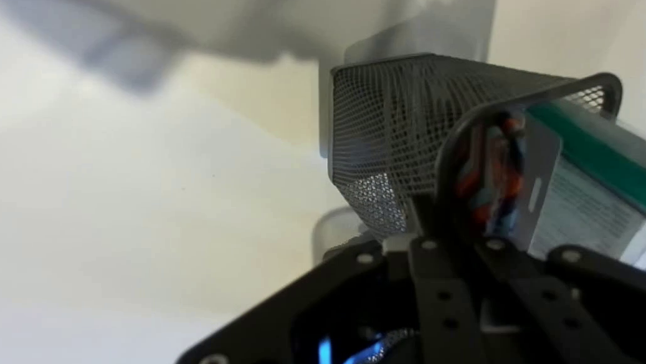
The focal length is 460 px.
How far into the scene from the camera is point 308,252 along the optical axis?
0.32 m

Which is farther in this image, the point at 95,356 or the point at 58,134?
the point at 95,356

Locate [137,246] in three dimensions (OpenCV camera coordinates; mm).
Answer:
(-105, 37, 268)

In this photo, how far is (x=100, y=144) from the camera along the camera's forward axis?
23.3 cm

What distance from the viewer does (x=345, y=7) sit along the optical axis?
23.8 cm

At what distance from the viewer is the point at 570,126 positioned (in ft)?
0.56

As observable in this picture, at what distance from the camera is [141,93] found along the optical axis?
22.7cm

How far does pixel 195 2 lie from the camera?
0.703ft

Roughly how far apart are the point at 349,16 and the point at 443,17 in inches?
2.32

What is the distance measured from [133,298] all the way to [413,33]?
0.751 feet

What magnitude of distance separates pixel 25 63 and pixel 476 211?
0.646 ft

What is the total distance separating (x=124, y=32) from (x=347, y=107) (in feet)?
0.36

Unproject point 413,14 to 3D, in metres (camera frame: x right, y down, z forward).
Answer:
(0.051, -0.094, 0.252)

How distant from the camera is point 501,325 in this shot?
10.4 cm

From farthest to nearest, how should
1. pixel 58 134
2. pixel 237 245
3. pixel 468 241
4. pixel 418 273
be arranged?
1. pixel 237 245
2. pixel 58 134
3. pixel 468 241
4. pixel 418 273

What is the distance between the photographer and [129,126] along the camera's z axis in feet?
0.76

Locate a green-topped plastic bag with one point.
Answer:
[600, 158]

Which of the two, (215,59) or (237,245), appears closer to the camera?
(215,59)
